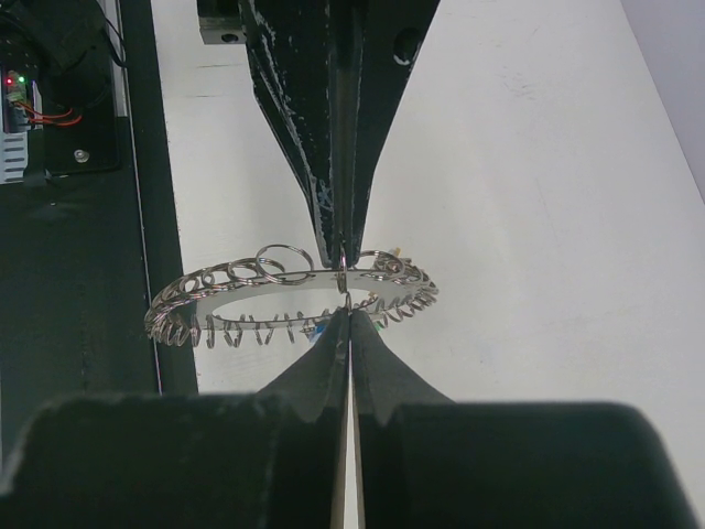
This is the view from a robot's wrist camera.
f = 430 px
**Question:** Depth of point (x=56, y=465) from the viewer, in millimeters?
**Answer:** 30 mm

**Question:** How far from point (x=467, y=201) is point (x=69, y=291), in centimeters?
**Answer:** 44.5 cm

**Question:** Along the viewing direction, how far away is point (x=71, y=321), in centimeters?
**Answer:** 40.3 cm

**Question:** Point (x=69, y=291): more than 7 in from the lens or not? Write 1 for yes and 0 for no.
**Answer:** 1

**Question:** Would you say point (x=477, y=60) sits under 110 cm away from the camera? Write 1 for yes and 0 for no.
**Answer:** 1

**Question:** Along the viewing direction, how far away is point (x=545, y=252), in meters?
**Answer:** 0.536 m

